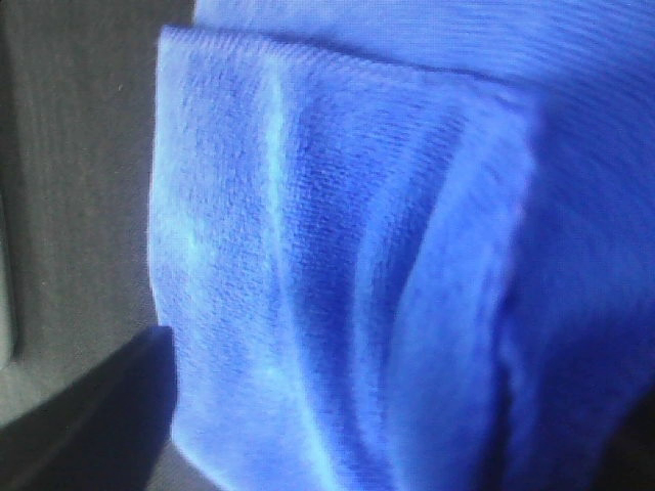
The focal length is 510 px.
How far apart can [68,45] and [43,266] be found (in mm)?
142

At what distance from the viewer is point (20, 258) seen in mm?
332

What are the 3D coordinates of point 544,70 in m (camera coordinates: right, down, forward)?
(0.042, -0.030, 0.099)

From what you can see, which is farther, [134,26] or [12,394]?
[12,394]

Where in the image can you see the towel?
[338, 255]

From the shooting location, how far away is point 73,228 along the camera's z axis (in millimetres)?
269

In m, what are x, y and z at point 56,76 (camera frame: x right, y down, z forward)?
(-0.127, -0.071, 0.243)

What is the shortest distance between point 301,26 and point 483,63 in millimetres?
54

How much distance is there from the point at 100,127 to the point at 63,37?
0.147ft

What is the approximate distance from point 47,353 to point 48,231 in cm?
9.3

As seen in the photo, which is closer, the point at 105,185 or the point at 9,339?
the point at 105,185

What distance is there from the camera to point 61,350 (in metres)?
0.317

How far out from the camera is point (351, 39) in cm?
12.9

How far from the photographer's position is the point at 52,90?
250 millimetres

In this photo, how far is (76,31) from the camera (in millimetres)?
221

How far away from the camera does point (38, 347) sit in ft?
1.134

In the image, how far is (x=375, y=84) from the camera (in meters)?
0.124
